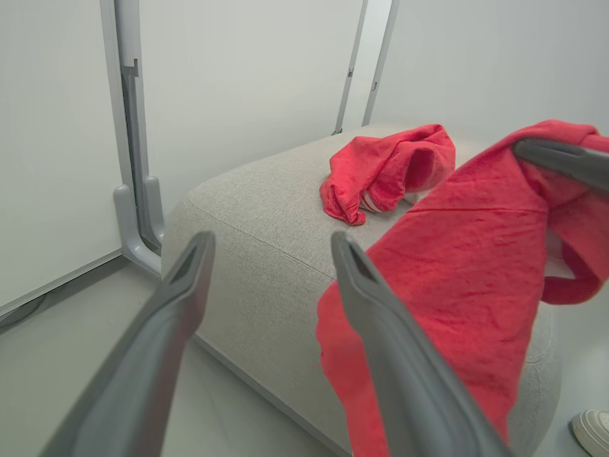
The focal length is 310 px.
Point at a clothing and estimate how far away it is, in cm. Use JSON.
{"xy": [394, 165], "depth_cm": 39.8}
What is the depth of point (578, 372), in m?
0.652
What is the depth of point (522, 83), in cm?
102.8
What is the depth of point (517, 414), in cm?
27.3
